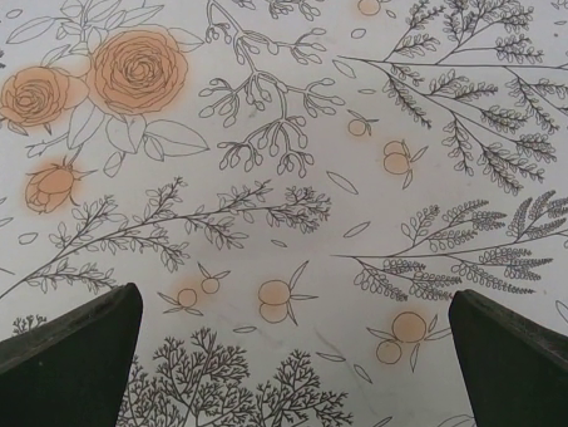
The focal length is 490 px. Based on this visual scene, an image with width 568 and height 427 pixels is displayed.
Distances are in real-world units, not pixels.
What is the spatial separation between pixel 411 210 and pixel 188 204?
8.2 centimetres

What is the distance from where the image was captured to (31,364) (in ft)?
0.295

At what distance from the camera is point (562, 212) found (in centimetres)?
17.7

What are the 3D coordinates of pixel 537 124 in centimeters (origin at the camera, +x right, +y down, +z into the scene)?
(9.8, -3.4, 18.8)

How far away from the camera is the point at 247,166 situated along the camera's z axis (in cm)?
18.6

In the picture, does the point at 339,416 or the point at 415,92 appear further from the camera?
the point at 415,92

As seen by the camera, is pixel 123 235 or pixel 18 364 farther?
pixel 123 235

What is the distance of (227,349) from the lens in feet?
0.547

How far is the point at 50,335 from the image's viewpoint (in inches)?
4.07

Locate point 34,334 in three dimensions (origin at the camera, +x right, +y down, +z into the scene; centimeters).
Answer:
(-5.3, 2.6, 10.5)

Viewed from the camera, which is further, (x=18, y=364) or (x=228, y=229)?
(x=228, y=229)

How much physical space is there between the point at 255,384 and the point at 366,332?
4.2 centimetres

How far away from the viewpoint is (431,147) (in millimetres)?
186

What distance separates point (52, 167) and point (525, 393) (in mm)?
173

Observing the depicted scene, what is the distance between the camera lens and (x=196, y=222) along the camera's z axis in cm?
18.1

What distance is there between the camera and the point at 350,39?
202 mm

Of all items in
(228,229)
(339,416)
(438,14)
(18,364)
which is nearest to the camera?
(18,364)

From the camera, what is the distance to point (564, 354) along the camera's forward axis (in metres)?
0.091

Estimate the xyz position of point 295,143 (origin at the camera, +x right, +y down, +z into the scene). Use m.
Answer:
(0.004, -0.026, 0.189)

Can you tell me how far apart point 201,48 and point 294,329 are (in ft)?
0.385

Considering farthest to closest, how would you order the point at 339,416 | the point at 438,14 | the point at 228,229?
1. the point at 438,14
2. the point at 228,229
3. the point at 339,416

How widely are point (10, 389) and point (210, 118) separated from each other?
129mm

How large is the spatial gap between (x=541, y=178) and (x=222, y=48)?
0.134 meters
